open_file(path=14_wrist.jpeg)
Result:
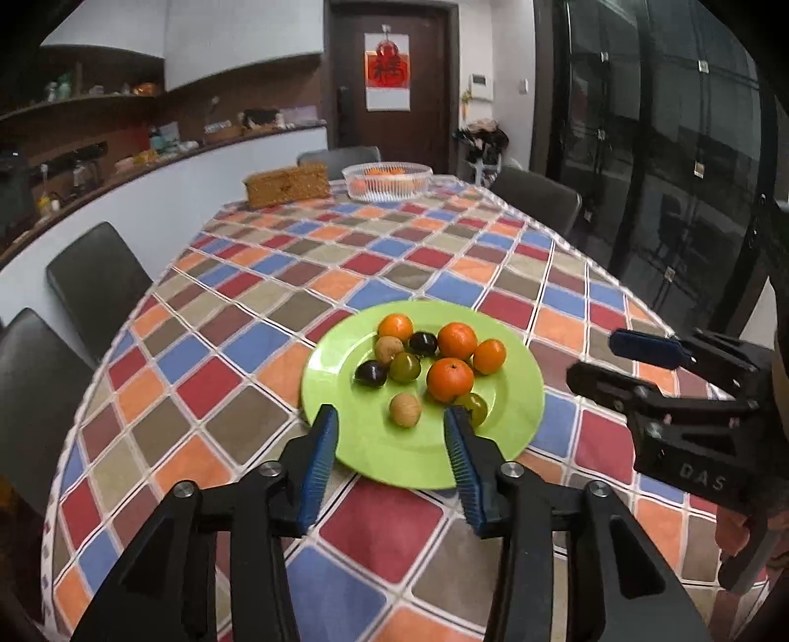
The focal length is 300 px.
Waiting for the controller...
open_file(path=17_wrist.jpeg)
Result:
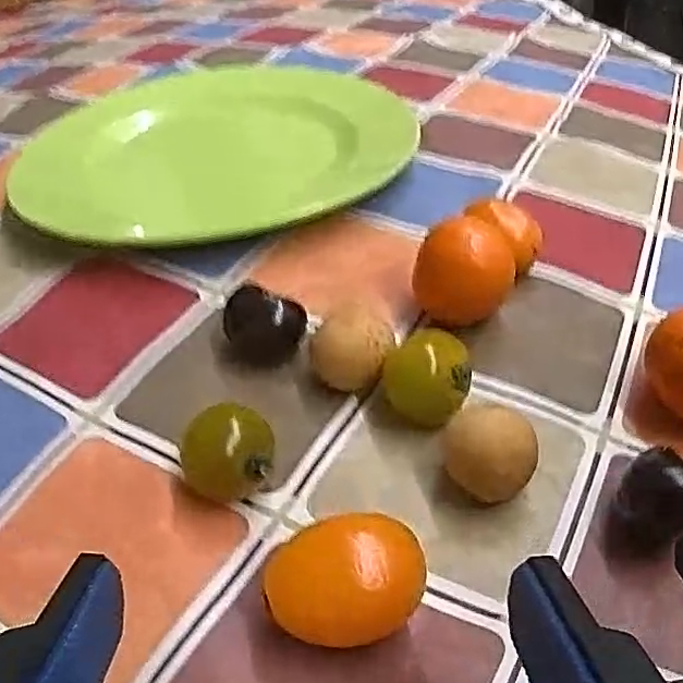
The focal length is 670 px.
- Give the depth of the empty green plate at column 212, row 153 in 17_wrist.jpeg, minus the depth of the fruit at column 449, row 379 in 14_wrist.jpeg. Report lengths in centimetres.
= 10.2
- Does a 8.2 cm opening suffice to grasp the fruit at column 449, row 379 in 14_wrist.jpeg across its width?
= Yep.
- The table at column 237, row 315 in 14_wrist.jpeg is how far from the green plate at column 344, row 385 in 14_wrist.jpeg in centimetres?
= 21.0
